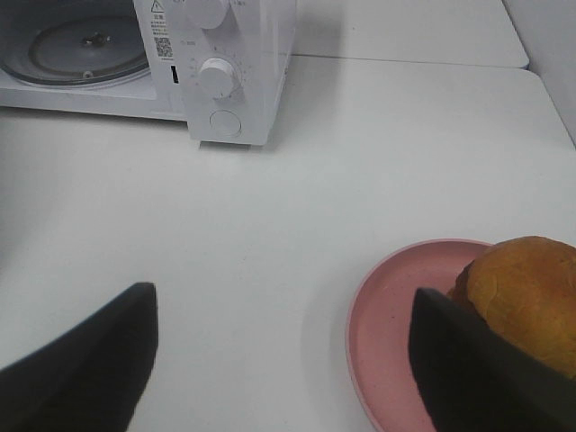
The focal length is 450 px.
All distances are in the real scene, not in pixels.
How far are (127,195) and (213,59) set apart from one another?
17.4 cm

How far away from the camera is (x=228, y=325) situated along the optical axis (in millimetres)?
381

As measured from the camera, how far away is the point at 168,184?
0.501 m

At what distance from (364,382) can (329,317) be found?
63 mm

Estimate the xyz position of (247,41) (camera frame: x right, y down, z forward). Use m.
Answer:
(-0.040, -0.153, 0.436)

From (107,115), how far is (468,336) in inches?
22.80

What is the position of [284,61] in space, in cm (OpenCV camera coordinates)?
(-0.6, -18.9, 61.8)

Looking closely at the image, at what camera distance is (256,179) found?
19.96 inches

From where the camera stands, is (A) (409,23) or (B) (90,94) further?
(A) (409,23)

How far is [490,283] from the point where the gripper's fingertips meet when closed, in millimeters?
198

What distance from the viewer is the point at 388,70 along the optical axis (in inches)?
25.59

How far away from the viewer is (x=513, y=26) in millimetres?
720

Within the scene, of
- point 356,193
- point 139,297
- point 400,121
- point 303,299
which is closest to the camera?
point 139,297

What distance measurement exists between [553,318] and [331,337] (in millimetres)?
172

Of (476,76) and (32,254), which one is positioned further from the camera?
(476,76)

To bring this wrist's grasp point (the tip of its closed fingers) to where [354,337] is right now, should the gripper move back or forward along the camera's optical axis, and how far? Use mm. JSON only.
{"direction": "forward", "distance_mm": 232}

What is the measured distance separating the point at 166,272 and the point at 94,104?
0.236 metres

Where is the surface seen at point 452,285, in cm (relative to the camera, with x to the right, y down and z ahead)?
(14.1, 7.4, 39.0)

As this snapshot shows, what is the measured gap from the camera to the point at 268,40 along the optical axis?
476mm

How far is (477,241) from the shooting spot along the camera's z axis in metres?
0.402

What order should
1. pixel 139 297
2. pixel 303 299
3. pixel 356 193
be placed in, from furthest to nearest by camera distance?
pixel 356 193, pixel 303 299, pixel 139 297

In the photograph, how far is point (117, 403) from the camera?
0.094 meters

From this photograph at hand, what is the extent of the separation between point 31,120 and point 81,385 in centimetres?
61.1

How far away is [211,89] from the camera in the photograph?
460 millimetres

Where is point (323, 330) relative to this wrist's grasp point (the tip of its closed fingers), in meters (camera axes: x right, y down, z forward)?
(0.024, 0.070, 0.259)

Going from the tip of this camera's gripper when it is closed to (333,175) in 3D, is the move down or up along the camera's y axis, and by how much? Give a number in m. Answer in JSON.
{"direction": "up", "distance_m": 0.067}
